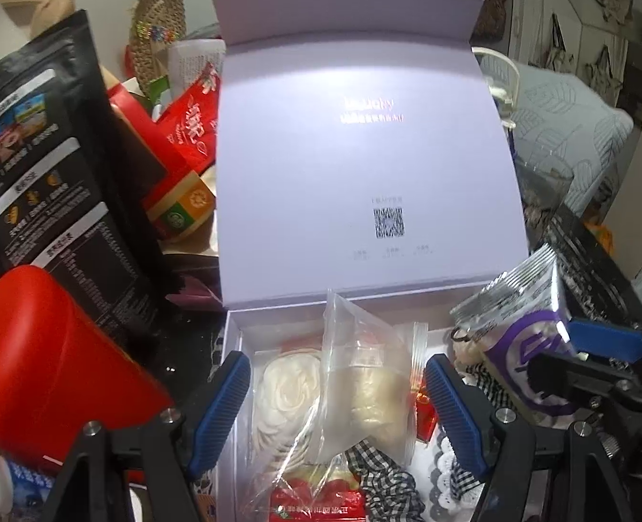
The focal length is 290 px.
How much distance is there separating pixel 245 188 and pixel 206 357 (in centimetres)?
14.1

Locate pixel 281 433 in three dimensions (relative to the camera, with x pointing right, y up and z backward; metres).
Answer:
(-0.026, -0.110, -0.164)

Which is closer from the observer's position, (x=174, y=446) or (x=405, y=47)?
(x=174, y=446)

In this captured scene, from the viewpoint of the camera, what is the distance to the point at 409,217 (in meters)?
0.184

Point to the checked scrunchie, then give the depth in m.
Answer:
[391, 495], 0.118 m

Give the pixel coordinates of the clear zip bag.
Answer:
(365, 376)

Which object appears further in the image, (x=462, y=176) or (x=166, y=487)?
(x=462, y=176)

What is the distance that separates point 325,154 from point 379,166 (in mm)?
37

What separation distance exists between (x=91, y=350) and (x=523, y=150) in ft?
2.312

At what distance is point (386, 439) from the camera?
13.4 cm

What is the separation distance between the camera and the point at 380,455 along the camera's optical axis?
0.134 m

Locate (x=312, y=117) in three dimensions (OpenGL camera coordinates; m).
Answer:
(-0.007, 0.102, -0.190)

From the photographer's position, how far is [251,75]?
0.194 meters

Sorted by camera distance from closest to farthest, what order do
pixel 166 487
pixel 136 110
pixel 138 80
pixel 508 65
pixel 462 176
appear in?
1. pixel 166 487
2. pixel 136 110
3. pixel 462 176
4. pixel 508 65
5. pixel 138 80

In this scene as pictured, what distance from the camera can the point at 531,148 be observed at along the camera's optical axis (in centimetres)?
45.2

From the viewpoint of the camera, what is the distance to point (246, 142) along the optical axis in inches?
7.48

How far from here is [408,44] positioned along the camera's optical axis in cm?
19.5

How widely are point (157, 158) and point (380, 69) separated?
177 mm

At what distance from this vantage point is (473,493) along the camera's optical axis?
125 millimetres
